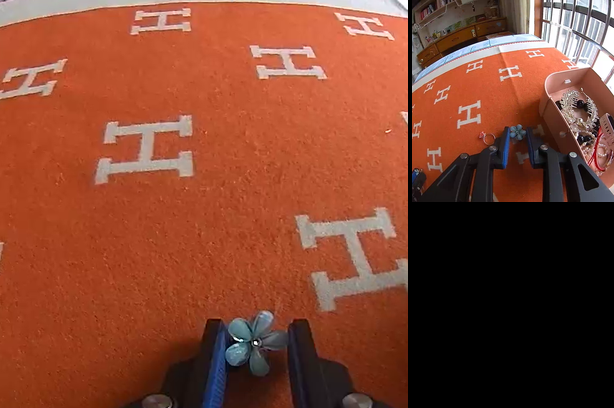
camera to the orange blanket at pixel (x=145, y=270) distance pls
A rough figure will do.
Approx. 6 in.

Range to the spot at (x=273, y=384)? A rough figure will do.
Approx. 5 in.

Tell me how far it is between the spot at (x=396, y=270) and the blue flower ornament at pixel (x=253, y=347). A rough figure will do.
Approx. 3 in.

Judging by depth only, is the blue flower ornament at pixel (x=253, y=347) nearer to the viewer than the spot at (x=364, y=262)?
Yes.

